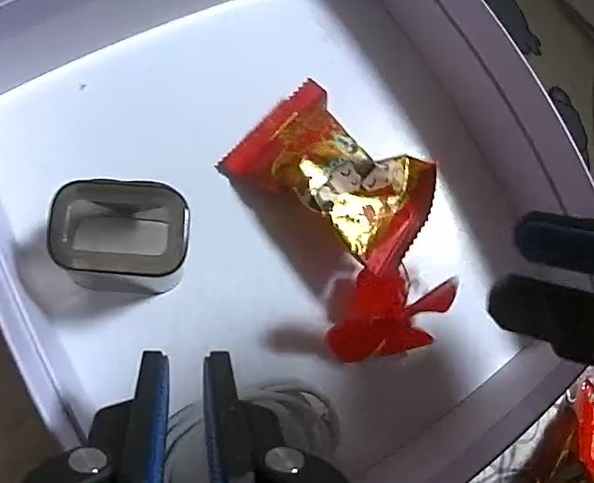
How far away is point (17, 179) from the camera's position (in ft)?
0.541

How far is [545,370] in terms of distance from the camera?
191mm

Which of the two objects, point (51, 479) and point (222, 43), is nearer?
point (51, 479)

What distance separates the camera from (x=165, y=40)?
19.3 centimetres

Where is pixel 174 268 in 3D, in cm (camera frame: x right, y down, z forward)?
(-3.7, 0.8, 14.5)

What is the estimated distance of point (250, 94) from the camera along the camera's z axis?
7.75 inches

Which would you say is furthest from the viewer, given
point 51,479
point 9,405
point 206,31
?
point 206,31

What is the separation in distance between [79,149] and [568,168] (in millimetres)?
209

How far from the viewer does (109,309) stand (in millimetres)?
166

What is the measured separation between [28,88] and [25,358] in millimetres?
121

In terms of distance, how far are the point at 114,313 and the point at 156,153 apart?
64 mm

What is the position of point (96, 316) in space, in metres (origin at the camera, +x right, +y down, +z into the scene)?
(-0.072, 0.028, 0.164)

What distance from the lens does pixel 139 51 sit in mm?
189

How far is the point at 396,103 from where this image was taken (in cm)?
22.0

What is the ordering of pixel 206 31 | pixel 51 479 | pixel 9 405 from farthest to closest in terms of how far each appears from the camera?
pixel 206 31
pixel 9 405
pixel 51 479

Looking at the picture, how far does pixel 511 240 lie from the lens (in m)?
0.228

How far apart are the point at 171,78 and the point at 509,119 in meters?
0.154

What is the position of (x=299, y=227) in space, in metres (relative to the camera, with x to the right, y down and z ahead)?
(0.001, -0.005, 0.193)

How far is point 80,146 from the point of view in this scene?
0.571ft

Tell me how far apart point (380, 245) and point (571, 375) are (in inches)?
3.96

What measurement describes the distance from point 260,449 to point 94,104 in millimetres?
152
